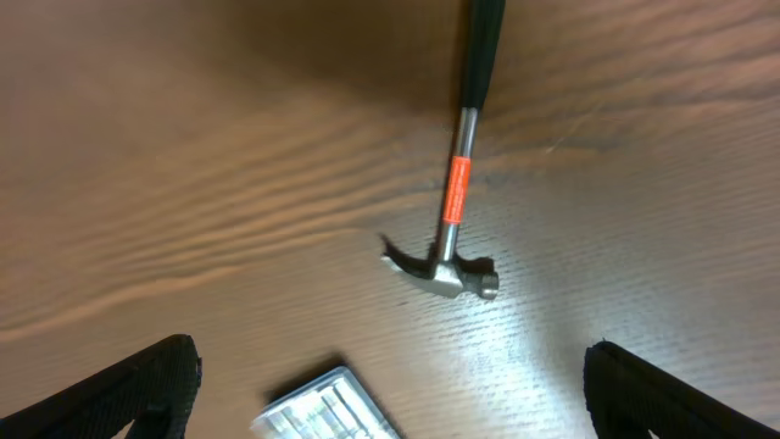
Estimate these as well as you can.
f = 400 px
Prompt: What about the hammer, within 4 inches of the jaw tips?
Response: No

